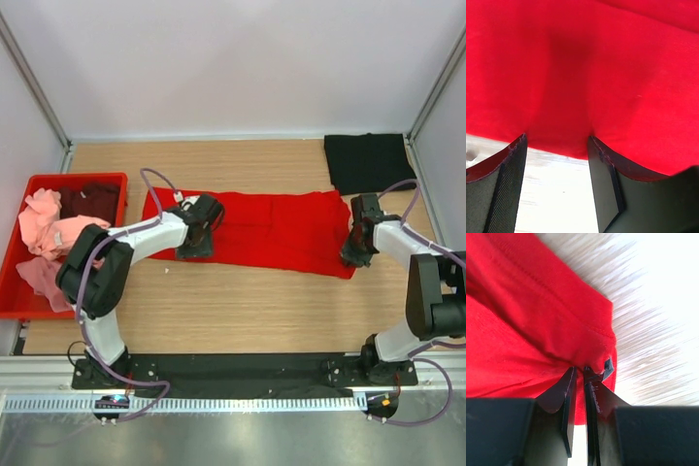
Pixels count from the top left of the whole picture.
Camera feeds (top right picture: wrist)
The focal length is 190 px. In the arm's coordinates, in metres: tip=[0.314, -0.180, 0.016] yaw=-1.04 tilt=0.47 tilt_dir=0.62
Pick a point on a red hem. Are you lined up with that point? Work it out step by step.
Red hem: pixel (562, 88)
Where the gripper would land: (559, 137)
Offset right in the image ≈ 0.002 m
Offset up in the image ≈ 0.042 m
Image right, in the arm's axes = (cos(yaw), sin(yaw)) = (cos(-1.04), sin(-1.04)) = (0.506, -0.862)
Image up, in the arm's axes = (-sin(yaw), cos(yaw)) = (0.862, 0.506)
Move = offset right × image right + offset up × image up = 0.002 × (0.506, -0.862) + 0.042 × (0.862, 0.506) = (0.037, 0.020) m
Goal = tip + move = (0.314, -0.180) + (0.037, 0.020) = (0.351, -0.160) m
Length of the move = √(0.037² + 0.020²) = 0.042 m
Lined up (within 0.02 m)? 0.042 ≥ 0.02, so no
